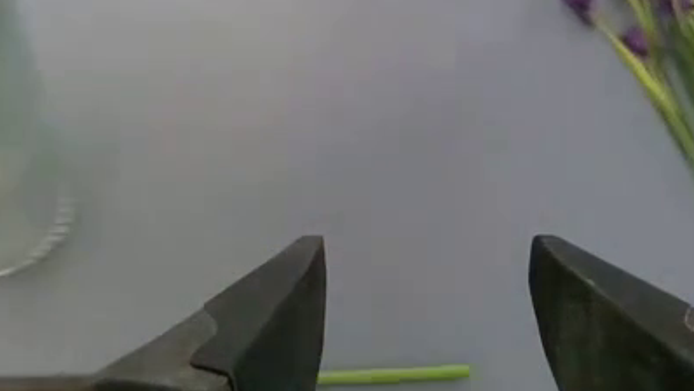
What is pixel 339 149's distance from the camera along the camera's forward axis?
0.842 ft

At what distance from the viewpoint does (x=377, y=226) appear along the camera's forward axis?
24.4cm

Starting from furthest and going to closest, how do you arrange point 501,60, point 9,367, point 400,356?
point 501,60 → point 400,356 → point 9,367

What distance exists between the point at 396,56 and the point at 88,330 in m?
0.191

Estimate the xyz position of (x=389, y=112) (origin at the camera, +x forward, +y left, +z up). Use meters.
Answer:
(0.275, -0.021, 0.041)

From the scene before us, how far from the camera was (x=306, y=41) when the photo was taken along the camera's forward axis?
0.281 metres

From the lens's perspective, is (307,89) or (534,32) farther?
(534,32)

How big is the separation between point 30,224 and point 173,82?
0.276 feet

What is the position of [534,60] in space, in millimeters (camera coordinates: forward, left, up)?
(324, -111, 80)

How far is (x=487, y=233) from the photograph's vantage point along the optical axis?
0.846 feet

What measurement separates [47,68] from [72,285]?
0.095 m

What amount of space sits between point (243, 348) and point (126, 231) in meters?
0.163

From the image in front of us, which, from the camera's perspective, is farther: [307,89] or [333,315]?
[307,89]

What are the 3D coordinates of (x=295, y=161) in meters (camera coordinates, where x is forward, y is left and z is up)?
(0.247, 0.022, 0.015)

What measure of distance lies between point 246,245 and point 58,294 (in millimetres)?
66

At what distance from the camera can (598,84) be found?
0.331 metres

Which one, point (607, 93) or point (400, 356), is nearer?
point (400, 356)

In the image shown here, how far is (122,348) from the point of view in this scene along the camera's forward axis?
0.195m

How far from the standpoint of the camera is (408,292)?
233 mm

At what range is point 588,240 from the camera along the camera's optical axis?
27.2 centimetres

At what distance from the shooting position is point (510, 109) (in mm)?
300

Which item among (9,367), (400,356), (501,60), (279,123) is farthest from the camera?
(501,60)

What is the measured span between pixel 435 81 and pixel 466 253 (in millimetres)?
97
